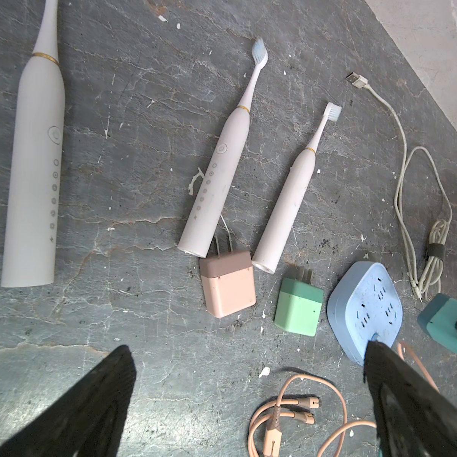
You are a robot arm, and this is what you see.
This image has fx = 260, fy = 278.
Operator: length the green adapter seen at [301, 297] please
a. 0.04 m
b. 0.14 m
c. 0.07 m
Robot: c
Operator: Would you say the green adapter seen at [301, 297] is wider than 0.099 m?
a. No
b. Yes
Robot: a
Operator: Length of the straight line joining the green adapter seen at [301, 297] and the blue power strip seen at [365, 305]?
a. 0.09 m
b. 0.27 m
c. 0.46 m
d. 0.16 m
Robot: a
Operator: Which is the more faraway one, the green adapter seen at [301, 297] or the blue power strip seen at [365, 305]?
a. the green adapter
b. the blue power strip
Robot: b
